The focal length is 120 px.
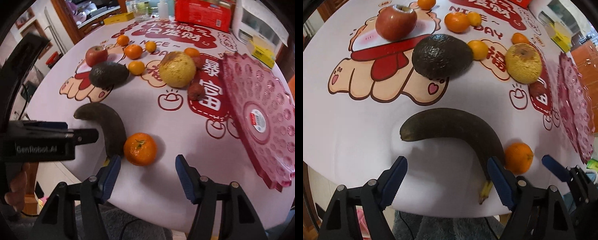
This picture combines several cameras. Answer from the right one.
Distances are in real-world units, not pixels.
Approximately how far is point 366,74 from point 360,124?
0.07 meters

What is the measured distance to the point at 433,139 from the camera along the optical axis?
14.2 centimetres

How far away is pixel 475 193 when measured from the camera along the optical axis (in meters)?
0.14

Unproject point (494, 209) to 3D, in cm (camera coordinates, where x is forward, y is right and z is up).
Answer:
(14.2, 7.0, -13.7)

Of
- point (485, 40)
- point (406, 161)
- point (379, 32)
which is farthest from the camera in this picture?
point (485, 40)

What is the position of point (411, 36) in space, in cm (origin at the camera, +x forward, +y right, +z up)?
(16.1, -6.3, 13.9)

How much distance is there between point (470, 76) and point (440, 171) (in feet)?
0.44

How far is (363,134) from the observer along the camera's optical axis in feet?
0.41

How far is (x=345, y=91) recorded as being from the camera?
0.416ft

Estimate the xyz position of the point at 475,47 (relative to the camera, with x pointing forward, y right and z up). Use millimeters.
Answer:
(150, 36, 103)

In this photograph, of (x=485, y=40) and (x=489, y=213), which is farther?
(x=485, y=40)

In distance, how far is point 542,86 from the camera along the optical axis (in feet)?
0.55

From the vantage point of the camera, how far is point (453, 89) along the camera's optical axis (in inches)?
6.19

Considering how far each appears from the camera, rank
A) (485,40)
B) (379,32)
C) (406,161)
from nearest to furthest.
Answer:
(406,161) → (379,32) → (485,40)

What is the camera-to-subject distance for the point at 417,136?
0.12m

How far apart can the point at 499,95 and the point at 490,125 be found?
1.89 inches

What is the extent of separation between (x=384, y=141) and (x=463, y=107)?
109 millimetres

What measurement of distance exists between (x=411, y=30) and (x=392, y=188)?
0.20 meters

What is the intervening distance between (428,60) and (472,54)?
0.212 ft

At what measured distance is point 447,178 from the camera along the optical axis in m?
0.14

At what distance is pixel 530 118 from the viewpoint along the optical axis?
7.04 inches

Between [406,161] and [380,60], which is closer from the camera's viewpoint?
[406,161]

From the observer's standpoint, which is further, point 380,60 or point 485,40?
point 485,40
